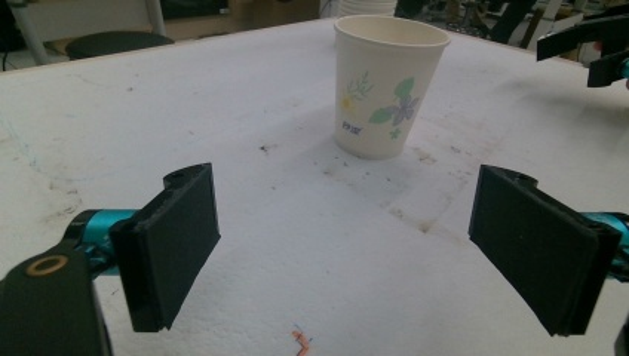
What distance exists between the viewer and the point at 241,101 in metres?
0.289

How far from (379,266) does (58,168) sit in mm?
198

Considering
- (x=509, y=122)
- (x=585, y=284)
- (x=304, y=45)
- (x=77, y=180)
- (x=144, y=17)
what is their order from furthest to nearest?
1. (x=144, y=17)
2. (x=304, y=45)
3. (x=509, y=122)
4. (x=77, y=180)
5. (x=585, y=284)

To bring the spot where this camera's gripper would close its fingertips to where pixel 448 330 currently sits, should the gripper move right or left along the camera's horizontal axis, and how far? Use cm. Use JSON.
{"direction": "right", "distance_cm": 4.6}

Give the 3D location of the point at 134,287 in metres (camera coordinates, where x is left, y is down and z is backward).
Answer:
(0.037, 0.022, -0.065)

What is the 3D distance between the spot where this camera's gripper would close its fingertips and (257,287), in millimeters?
61

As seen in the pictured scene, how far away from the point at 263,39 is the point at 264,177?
31.9 centimetres

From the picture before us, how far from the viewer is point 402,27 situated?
0.744ft

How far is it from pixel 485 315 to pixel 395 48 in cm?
13.9

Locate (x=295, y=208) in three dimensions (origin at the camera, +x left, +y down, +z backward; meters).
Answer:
(0.011, 0.017, -0.185)

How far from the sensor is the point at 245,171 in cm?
20.9

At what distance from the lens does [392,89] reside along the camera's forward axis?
192mm

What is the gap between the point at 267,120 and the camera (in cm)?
26.4

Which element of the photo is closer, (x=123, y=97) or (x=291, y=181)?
(x=291, y=181)

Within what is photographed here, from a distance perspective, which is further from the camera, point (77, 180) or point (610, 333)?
point (77, 180)

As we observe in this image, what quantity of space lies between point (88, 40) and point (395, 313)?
1219mm

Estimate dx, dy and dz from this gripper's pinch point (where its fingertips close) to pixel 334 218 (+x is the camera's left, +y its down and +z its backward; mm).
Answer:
(-2, 15, -67)

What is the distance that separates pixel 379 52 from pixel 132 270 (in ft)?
0.531

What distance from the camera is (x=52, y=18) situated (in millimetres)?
1239

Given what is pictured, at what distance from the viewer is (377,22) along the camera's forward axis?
22.7cm

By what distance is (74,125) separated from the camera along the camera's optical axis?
9.31 inches

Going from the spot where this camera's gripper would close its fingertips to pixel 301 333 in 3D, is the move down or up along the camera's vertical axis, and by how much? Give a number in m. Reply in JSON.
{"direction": "down", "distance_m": 0.054}

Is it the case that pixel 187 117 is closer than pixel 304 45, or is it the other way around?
pixel 187 117

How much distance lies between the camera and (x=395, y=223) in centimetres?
18.2

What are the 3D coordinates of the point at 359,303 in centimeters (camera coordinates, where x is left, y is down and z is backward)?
(-2.0, 5.4, -14.0)

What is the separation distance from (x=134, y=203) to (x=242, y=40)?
33.3cm

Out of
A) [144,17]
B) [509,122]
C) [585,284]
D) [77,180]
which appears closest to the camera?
[585,284]
